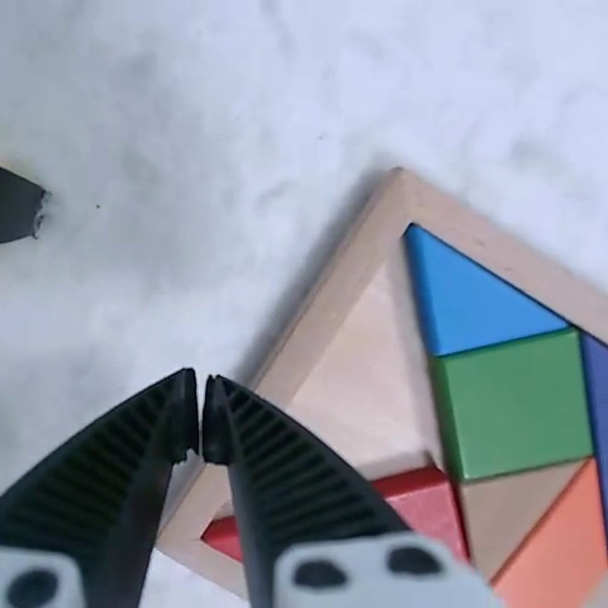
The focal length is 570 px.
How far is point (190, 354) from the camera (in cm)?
15.5
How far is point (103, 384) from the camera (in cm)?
15.7
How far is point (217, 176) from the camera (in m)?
0.146
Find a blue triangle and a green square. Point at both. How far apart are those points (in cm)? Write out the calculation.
Blue triangle: pixel (470, 309), depth ≈ 14.3 cm
Green square: pixel (512, 404), depth ≈ 14.6 cm
Gap across the image ≈ 2.7 cm
Depth gap = 14.6 - 14.3 = 0.3 cm
Distance = sqrt(gap across the image^2 + depth gap^2) = sqrt(2.7^2 + 0.3^2) = 2.7 cm
